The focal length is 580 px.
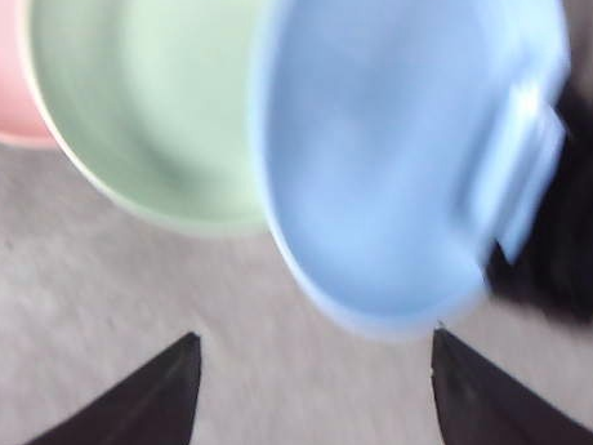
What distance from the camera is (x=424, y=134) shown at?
290mm

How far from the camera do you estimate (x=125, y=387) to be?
0.323 feet

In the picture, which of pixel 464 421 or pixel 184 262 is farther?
pixel 184 262

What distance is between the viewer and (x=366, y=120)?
0.880 ft

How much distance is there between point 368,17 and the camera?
251 mm

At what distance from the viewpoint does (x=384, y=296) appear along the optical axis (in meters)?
0.27

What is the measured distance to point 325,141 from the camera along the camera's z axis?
0.26 m

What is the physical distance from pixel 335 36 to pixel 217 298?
0.20 m

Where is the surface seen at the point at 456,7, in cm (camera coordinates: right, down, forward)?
(7.8, -10.4, 27.8)

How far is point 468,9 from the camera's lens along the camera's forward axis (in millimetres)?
282

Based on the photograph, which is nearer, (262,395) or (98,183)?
(98,183)

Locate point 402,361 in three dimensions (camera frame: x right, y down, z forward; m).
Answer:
(0.063, 0.082, 0.343)

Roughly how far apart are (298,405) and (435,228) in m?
0.14

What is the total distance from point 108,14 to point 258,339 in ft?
0.68

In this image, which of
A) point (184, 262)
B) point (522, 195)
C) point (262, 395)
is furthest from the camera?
point (184, 262)

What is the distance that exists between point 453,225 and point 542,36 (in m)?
0.10

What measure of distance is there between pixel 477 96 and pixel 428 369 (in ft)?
0.52

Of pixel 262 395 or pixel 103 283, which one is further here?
pixel 103 283

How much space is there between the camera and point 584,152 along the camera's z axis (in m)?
0.31

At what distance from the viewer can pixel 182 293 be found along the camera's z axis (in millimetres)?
393

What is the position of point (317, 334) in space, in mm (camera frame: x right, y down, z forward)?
(13, 69, 360)

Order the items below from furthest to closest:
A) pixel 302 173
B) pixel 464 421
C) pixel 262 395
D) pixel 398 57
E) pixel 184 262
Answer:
1. pixel 184 262
2. pixel 262 395
3. pixel 398 57
4. pixel 302 173
5. pixel 464 421

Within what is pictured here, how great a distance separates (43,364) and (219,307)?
0.461 feet
